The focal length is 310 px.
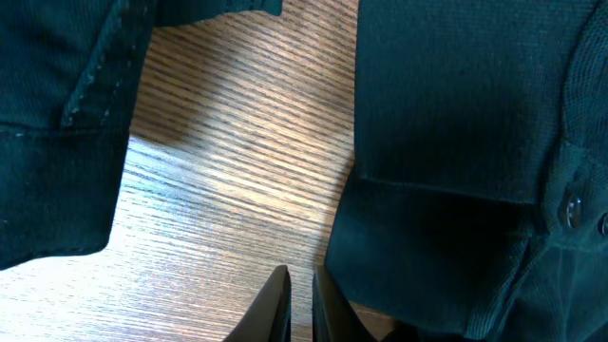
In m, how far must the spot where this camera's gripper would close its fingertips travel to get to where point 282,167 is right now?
0.042

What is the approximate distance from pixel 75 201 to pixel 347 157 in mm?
85

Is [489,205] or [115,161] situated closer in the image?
[115,161]

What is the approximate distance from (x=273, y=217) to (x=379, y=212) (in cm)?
4.2

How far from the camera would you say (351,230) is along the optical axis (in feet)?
0.397

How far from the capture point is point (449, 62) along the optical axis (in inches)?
3.53

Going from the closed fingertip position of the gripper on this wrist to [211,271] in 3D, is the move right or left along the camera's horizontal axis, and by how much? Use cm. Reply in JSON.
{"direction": "left", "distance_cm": 3.8}

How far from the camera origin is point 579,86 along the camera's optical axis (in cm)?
8.3

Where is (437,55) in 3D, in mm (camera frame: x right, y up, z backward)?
(39, 34, -90)

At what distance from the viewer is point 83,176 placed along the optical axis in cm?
6.3

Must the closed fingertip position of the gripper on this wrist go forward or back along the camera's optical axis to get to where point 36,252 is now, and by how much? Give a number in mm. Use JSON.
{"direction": "back", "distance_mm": 29}

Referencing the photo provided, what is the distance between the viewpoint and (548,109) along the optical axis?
3.35 inches

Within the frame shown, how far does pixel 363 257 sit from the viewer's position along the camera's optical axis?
121 mm

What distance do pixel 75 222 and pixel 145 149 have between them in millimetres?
45

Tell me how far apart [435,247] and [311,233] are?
0.048 m

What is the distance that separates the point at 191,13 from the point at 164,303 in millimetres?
118

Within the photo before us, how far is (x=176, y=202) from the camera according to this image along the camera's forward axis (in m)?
0.117

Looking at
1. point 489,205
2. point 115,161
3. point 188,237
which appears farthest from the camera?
point 188,237

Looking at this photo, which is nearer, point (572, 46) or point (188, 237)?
point (572, 46)

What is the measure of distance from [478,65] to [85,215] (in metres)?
0.108

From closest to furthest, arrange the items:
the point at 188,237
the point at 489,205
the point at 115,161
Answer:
the point at 115,161 < the point at 489,205 < the point at 188,237

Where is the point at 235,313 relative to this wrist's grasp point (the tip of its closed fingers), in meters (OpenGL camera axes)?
(-0.031, -0.031, -0.045)

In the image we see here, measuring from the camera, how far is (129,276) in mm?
126

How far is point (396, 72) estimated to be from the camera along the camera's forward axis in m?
0.096

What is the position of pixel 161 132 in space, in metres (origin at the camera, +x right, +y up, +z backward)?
(-0.049, 0.014, -0.106)

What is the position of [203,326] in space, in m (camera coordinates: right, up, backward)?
(-0.046, -0.071, -0.141)

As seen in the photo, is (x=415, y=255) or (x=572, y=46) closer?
(x=572, y=46)
